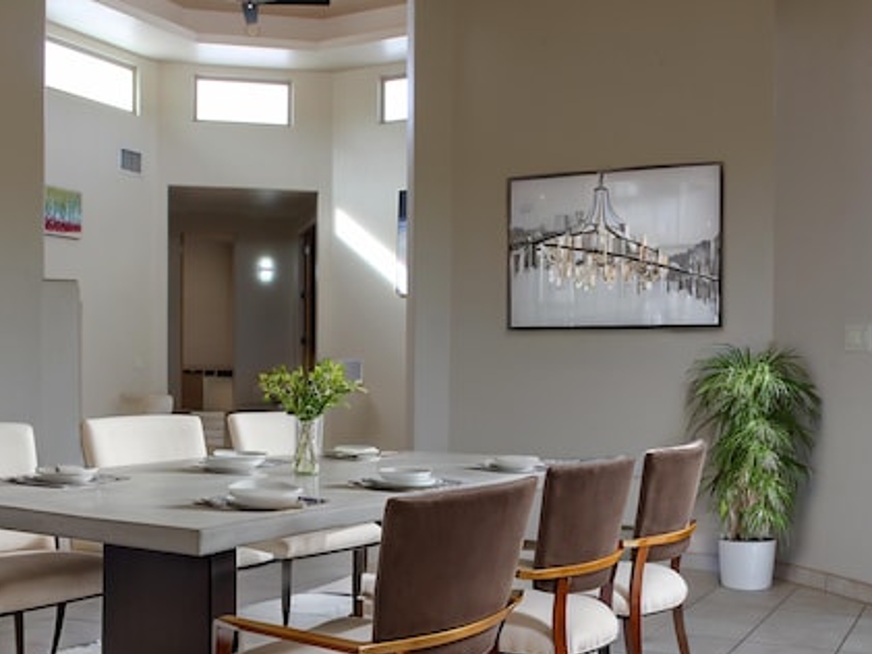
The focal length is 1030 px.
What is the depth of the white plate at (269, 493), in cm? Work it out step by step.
Edge pixels: (226, 494), (302, 496)
Physical span ≈ 17.4 cm
Apparent span = √((302 − 226)² + (496 − 494)²) = 76 px
Distance = focal length × physical span ÷ apparent span = 1030 × 17.4 ÷ 76 = 235.8 cm
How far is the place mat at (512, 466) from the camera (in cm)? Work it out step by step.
Edge pixels: (473, 464), (545, 466)
Physical span ≈ 24.5 cm
Apparent span = √((545 − 473)² + (466 − 464)²) = 72 px
Distance = focal length × physical span ÷ apparent span = 1030 × 24.5 ÷ 72 = 350.5 cm
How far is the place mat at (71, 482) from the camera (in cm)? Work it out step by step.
Edge pixels: (3, 481), (129, 479)
Physical span ≈ 34.7 cm
Apparent span = √((129 − 3)² + (481 − 479)²) = 126 px
Distance = focal length × physical span ÷ apparent span = 1030 × 34.7 ÷ 126 = 283.7 cm
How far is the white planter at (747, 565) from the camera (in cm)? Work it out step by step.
Edge pixels: (718, 565), (774, 565)
Physical span ≈ 28.8 cm
Apparent span = 774 − 718 = 56 px
Distance = focal length × physical span ÷ apparent span = 1030 × 28.8 ÷ 56 = 529.7 cm
